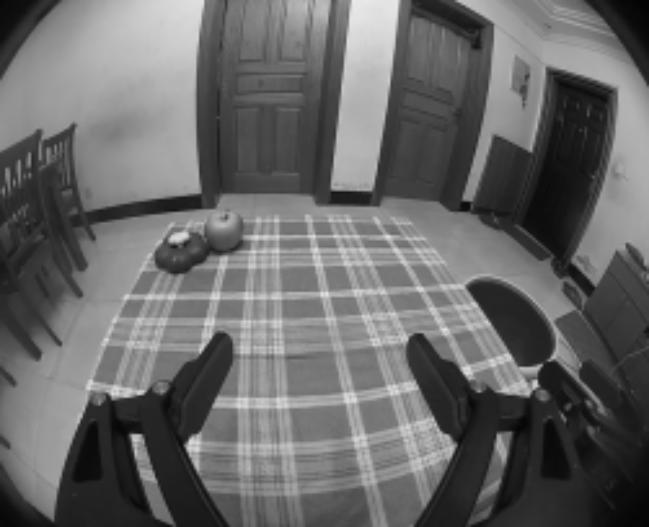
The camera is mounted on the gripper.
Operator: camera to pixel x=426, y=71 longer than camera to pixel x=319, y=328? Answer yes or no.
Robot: Yes
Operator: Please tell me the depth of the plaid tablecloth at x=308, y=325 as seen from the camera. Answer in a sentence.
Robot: The distance between the lens and the plaid tablecloth at x=308, y=325 is 29.7 centimeters.
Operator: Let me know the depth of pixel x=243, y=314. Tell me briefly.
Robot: The distance between the lens and pixel x=243, y=314 is 29.9 centimeters.
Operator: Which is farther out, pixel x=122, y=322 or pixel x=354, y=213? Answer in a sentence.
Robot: From the camera's viewpoint, the farther of pixel x=122, y=322 and pixel x=354, y=213 is pixel x=354, y=213.
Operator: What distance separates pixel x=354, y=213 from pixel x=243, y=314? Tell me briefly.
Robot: From pixel x=354, y=213 to pixel x=243, y=314 it is 167.9 centimeters.
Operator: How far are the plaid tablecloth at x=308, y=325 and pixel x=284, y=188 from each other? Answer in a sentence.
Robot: In the real scene, the plaid tablecloth at x=308, y=325 and pixel x=284, y=188 are separated by 188.8 centimeters, point to point.
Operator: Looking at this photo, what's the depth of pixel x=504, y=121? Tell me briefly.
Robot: The photo places pixel x=504, y=121 at a depth of 161.8 centimeters.
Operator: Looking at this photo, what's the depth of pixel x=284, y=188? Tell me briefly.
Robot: Pixel x=284, y=188 has a depth from the camera of 200.7 centimeters.
